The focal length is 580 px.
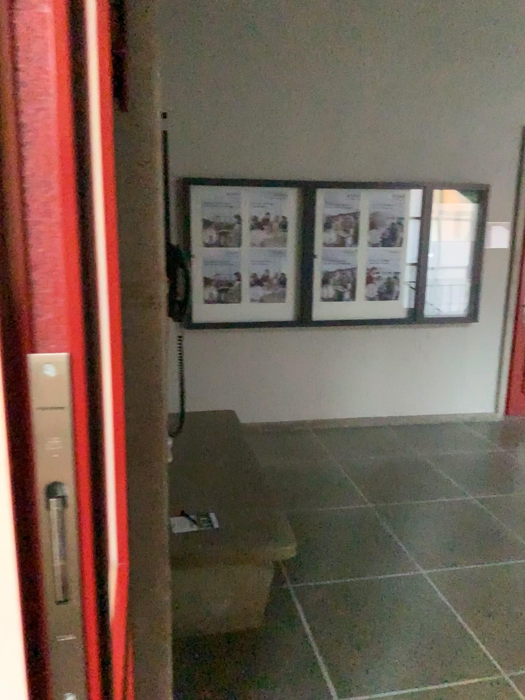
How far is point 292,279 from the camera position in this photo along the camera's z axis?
4598mm

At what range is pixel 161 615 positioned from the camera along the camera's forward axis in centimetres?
119

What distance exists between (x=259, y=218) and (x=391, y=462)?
2.05m

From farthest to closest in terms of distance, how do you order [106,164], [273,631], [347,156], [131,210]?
[347,156]
[273,631]
[131,210]
[106,164]

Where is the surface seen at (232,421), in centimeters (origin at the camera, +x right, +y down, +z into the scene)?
(-19, 51, 376)

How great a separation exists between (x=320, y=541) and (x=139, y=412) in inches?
90.6

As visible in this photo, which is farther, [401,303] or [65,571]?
[401,303]

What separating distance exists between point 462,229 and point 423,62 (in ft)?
4.32

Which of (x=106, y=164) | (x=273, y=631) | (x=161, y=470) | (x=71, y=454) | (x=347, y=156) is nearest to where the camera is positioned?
(x=71, y=454)

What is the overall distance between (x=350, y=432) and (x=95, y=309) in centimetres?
435

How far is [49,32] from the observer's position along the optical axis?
423 millimetres

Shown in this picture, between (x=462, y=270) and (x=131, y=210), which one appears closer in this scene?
(x=131, y=210)

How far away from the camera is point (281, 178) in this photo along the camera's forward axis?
14.5 ft

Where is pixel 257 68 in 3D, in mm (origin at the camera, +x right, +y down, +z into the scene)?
(-32, -1988, 4227)

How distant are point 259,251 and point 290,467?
1650mm

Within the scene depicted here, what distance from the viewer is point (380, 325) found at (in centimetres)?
481

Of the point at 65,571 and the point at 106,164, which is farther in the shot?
the point at 106,164

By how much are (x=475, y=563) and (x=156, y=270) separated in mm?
2585

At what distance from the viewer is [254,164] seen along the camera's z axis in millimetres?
4367

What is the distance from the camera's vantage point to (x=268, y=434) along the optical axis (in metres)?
4.68

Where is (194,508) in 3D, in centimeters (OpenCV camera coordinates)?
(-29, 72, 252)

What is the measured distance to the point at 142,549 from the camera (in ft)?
3.84

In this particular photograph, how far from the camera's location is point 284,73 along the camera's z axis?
14.0 feet
